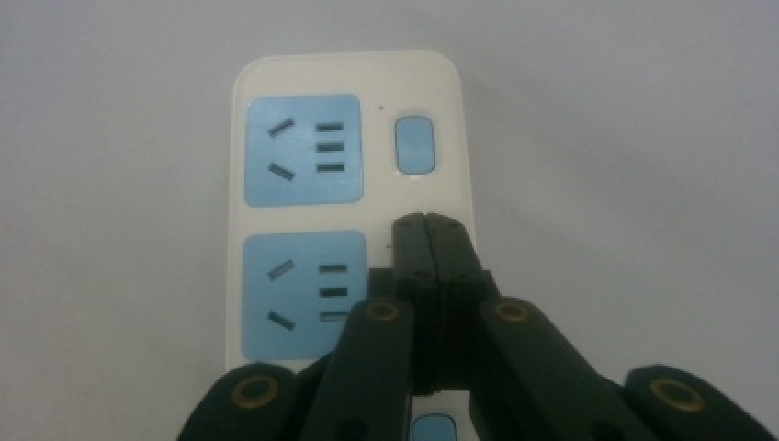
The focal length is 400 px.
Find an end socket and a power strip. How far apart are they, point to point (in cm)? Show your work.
End socket: at (304, 147), depth ≈ 11.8 cm
Power strip: at (304, 78), depth ≈ 12.4 cm
Difference in the image plane ≈ 2.3 cm
Depth difference = 12.4 - 11.8 = 0.6 cm
Distance = √(difference in the image plane² + depth difference²) = √(2.3² + 0.6²) = 2.4 cm
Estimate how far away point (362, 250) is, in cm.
11.2
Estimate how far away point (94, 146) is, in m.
0.15
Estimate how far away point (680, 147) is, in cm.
15.1
